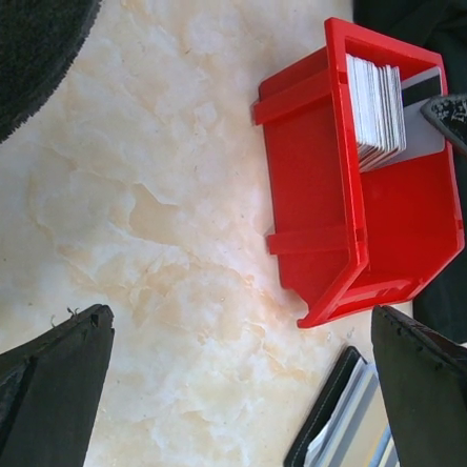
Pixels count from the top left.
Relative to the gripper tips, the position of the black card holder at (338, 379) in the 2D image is lower.
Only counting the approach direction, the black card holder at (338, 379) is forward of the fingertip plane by 7 cm.
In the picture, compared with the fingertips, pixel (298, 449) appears lower.
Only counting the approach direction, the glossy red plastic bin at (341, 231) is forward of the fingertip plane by 10 cm.
